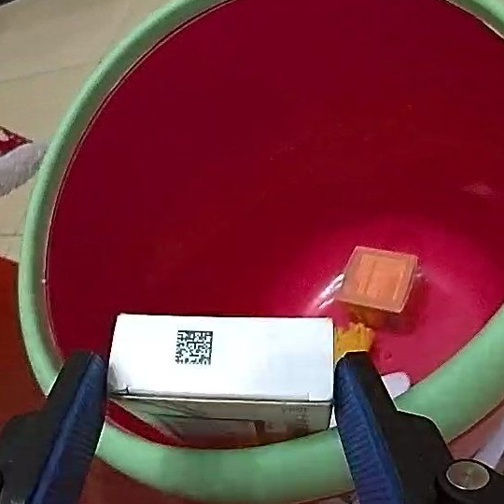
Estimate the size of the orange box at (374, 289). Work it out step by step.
Real span ≈ 5.3 cm
Edges: (364, 322), (388, 250)
Span in the image = √((388 - 364)² + (322 - 250)²) = 76 px
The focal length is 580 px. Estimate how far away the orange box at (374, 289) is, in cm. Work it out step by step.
Depth = focal length × real span / span in the image = 580 × 5.3 / 76 = 40.4 cm
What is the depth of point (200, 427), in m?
0.128
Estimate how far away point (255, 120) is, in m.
0.341
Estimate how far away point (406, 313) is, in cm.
38.3
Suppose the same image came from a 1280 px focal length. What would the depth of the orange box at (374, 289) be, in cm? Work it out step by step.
Depth = focal length × real span / span in the image = 1280 × 5.3 / 76 = 89.3 cm
